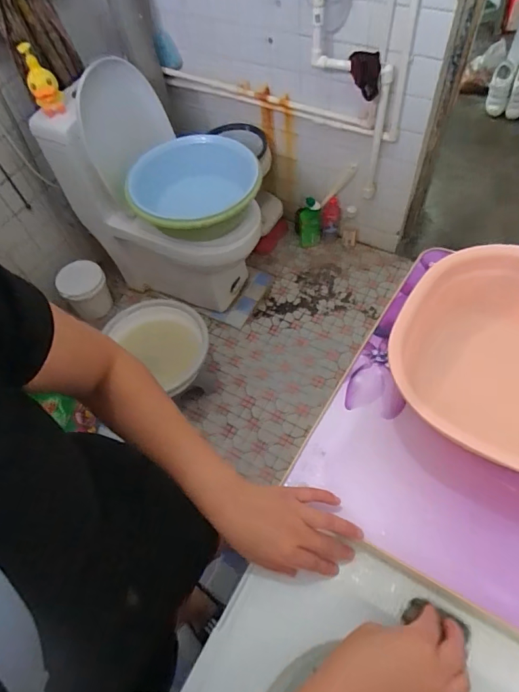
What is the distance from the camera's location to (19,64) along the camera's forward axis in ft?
4.140

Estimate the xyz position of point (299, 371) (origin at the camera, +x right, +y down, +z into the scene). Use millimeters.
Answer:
(151, 96, 1617)

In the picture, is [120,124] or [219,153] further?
[219,153]

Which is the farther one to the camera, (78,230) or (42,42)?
(78,230)

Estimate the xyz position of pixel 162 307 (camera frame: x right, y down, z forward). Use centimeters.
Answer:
(-32.2, -12.7, 140.7)

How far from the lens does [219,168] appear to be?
153.0 cm

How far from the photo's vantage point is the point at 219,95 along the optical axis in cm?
167.9

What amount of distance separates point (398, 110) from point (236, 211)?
0.624 meters

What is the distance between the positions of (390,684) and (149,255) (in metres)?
1.674

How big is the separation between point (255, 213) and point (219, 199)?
29.5 cm

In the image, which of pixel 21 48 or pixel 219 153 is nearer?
pixel 21 48

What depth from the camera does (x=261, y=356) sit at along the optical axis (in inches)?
64.89

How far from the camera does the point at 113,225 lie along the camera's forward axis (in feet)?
4.897

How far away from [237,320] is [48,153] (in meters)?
0.861

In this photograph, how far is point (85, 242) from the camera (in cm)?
173.6

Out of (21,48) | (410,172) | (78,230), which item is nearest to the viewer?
(21,48)

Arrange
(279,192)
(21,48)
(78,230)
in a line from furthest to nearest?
(279,192), (78,230), (21,48)

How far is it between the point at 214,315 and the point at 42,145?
0.818m

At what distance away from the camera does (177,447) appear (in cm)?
43.1

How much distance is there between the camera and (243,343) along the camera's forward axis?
1.677 metres

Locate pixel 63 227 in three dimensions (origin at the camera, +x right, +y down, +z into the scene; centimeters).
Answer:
(-77.2, -46.9, 167.8)

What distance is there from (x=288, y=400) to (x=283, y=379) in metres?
0.089

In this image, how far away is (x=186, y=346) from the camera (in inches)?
55.20
